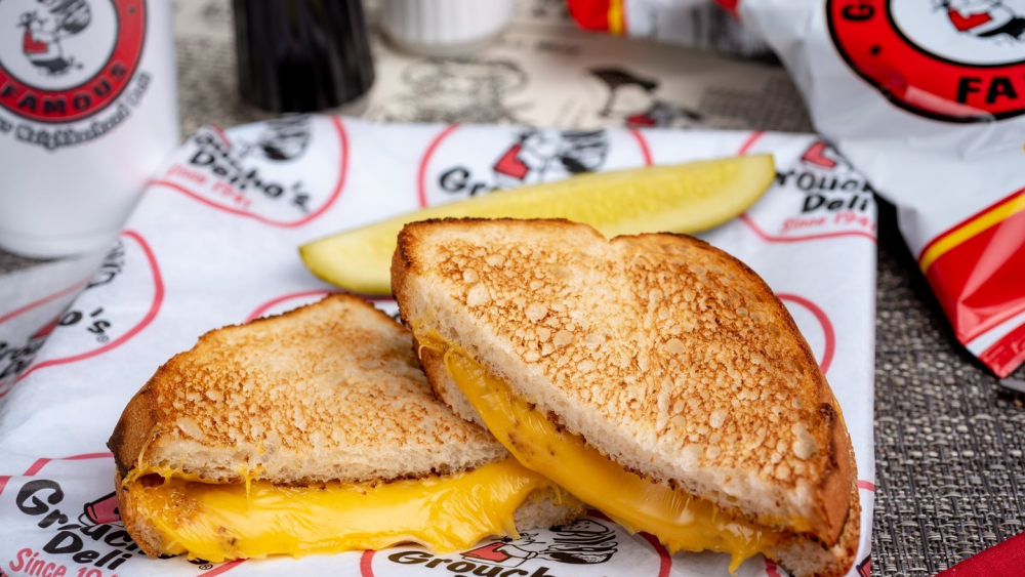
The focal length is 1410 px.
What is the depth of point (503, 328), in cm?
34.8
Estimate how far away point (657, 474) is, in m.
0.332
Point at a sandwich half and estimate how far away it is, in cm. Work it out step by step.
Pixel: (314, 447)
Opposite edges: (117, 430), (580, 504)
Apparent size = sqrt((580 - 117)**2 + (504 - 430)**2) = 469 px
Real size ~ 11.5 cm
Depth = focal length * real size / apparent size = 1410 * 11.5 / 469 = 34.6 cm
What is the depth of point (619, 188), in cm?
44.9
